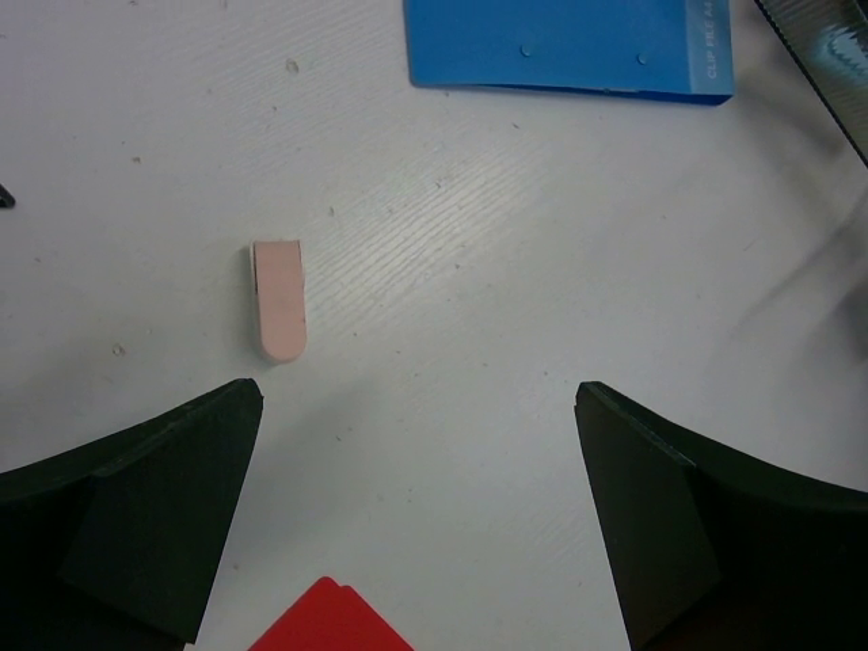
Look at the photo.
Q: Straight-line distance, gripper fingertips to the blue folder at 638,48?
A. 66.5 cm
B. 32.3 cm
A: B
